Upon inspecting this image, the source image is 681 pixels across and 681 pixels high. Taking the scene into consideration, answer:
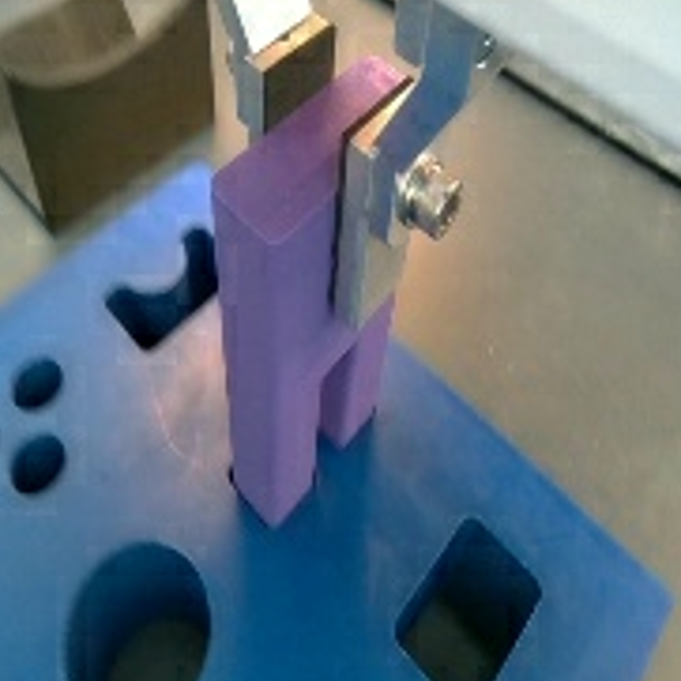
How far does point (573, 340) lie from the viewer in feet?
1.002

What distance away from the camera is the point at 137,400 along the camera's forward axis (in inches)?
8.04

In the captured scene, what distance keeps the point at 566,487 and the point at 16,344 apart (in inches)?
9.04

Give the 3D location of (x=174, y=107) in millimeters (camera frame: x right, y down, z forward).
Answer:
(-97, -102, 340)

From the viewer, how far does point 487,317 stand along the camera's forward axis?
1.009 feet

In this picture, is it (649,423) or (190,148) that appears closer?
(649,423)

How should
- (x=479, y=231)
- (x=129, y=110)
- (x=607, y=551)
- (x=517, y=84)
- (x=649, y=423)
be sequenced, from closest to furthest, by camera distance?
(x=607, y=551) < (x=649, y=423) < (x=129, y=110) < (x=479, y=231) < (x=517, y=84)

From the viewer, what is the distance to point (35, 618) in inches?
6.42

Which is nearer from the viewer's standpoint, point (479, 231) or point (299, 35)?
point (299, 35)

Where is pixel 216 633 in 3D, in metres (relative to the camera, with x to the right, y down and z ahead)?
(-0.036, 0.064, 0.167)

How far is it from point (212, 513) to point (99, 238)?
0.112m

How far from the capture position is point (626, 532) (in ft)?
0.835

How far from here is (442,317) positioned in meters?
0.305

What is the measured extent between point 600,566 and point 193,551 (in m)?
0.127

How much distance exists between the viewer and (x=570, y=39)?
6.9cm

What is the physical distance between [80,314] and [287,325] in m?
0.122

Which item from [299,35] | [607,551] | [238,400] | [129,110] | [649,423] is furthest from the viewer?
[129,110]

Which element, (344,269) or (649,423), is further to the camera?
(649,423)

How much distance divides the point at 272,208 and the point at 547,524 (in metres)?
0.127

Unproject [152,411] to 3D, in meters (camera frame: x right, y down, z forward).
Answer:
(-0.066, 0.019, 0.202)

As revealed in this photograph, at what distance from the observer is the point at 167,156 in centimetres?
35.1

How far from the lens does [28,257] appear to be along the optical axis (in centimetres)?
30.2

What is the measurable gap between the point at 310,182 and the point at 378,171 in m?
0.016
